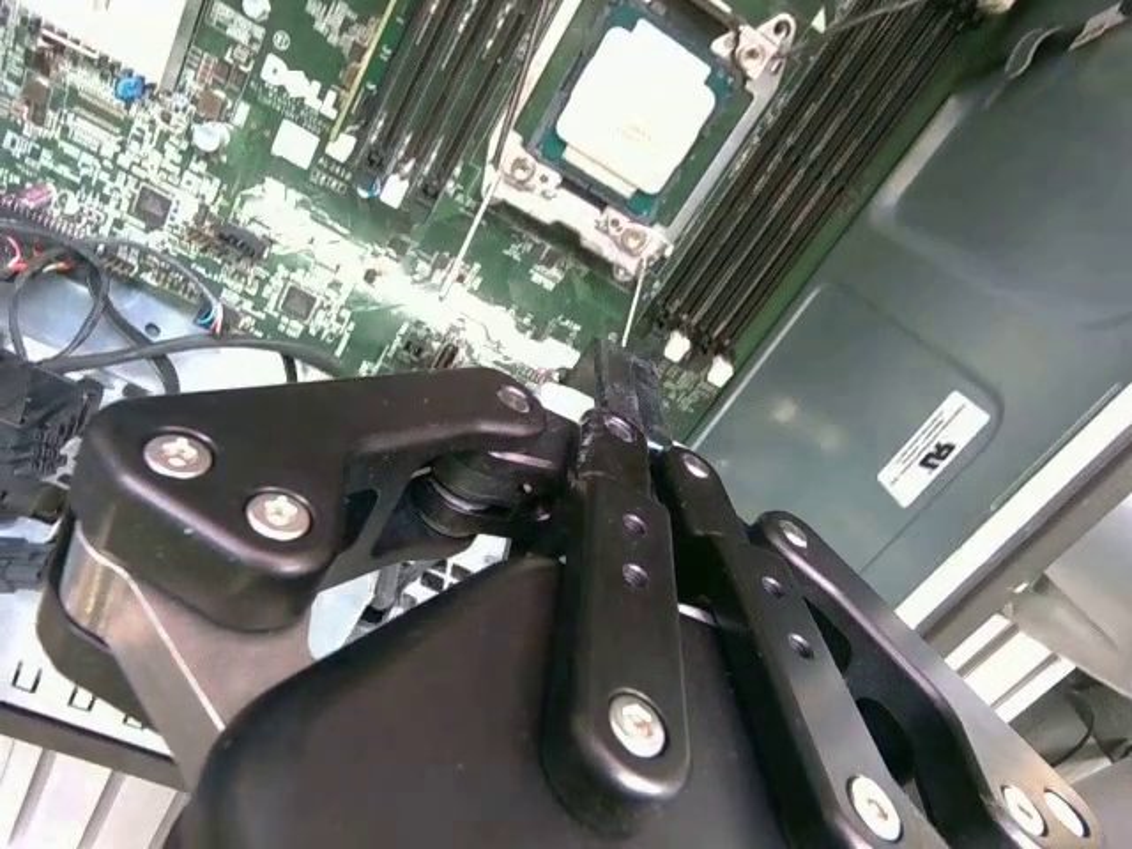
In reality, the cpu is 0.044 m wide.
